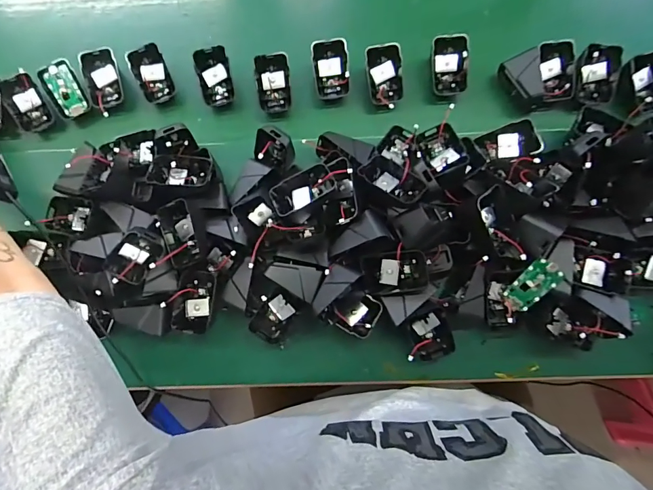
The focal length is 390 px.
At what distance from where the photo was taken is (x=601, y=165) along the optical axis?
479 mm

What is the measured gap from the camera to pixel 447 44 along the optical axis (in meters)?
0.501

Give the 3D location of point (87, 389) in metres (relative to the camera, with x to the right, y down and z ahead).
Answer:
(-0.149, 0.090, 0.230)

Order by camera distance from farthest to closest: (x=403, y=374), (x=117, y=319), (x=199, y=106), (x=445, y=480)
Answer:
(x=199, y=106) → (x=403, y=374) → (x=117, y=319) → (x=445, y=480)

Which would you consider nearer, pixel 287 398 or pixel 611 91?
pixel 611 91

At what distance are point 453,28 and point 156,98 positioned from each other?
485 millimetres

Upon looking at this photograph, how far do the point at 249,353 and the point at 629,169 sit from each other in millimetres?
476

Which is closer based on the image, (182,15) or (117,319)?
(117,319)

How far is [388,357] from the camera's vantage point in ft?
1.505

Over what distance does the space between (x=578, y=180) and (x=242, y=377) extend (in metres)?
0.428

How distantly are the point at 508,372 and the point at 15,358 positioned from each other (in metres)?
0.474

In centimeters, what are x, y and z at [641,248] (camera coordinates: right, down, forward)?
(35.0, 0.4, 47.7)

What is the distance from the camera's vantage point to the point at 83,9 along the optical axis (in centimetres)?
52.5

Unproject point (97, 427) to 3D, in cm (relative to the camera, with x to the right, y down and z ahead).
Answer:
(-13.0, 10.3, 21.1)

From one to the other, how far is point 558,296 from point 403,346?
0.562ft

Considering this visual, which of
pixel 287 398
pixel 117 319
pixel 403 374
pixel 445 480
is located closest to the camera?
pixel 445 480

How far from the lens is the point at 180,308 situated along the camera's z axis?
1.423ft

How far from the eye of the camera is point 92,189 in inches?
16.56

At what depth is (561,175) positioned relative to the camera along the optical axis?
0.450m

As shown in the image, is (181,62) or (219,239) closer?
(219,239)

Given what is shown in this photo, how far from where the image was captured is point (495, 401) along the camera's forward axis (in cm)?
48.9

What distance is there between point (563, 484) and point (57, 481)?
0.284 meters

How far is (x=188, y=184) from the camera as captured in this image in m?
0.430
